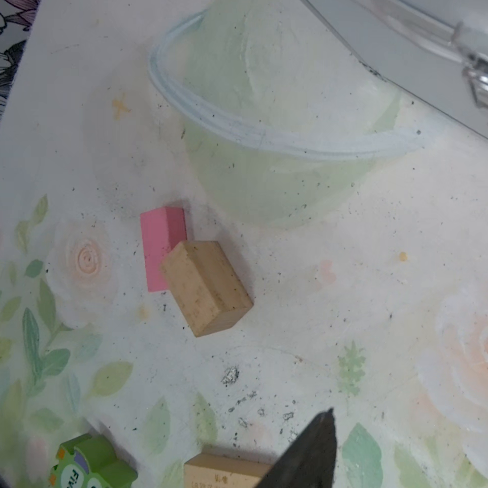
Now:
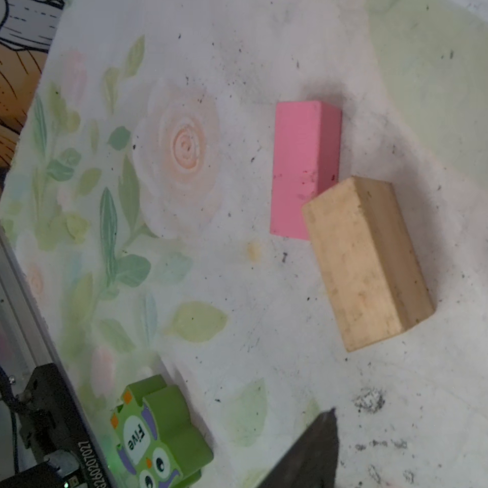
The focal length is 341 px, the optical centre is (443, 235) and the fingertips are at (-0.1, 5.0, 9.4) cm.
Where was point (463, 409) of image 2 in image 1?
[279, 354]
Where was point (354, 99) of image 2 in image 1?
[189, 200]
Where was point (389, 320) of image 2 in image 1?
[212, 309]
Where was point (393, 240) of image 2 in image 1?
[215, 269]
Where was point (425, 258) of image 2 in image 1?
[243, 276]
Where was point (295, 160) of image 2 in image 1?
[156, 243]
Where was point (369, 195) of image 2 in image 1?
[195, 248]
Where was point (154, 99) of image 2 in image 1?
[59, 233]
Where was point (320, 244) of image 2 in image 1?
[171, 283]
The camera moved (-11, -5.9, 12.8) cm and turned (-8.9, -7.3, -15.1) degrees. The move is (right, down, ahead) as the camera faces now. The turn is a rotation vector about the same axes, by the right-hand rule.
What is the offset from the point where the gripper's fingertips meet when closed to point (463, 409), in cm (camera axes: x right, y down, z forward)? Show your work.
In image 1: (279, 354)
Lens distortion: small
With the camera's turn undone = (279, 354) rotated by (8.9, 7.3, 15.1) degrees = (317, 256)
Shift in y = 256 - 409 = -153 px
Pixels from centre = 256 - 235 = 21 px
Depth = (focal length * move down - pixels from centre * move ahead) / shift = (341 * (-5.9) - 21 * 12.8) / (-153) = (-2011.9 - 268.8) / (-153) = -2280.7 / (-153) = 14.9 cm
Right of the camera ~ 0.9 cm
Down from the camera ~ 7.0 cm
From the fingertips = (right, down, depth) - fingertips = (0.9, 7.0, 14.9) - (-0.1, 5.0, 9.4) = (1.0, 2.0, 5.5) cm
Would the fingertips close on that exact spot? no
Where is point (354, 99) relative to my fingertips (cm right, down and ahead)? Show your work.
In image 1: (189, 200)
Lens distortion: small
With the camera's turn undone = (189, 200) rotated by (8.9, 7.3, 15.1) degrees = (265, 93)
Shift in x = 265 - 354 = -89 px
Pixels from centre = 265 - 443 = -178 px
Depth = (focal length * move right - pixels from centre * move ahead) / shift = (341 * (-11) - (-178) * 12.8) / (-89) = (-3751 - (-2278.4)) / (-89) = -1472.6 / (-89) = 16.5 cm
Right of the camera ~ -4.3 cm
Down from the camera ~ -6.2 cm
From the fingertips = (right, down, depth) - fingertips = (-4.3, -6.2, 16.5) - (-0.1, 5.0, 9.4) = (-4.2, -11.2, 7.1) cm
Would the fingertips close on that exact spot? no
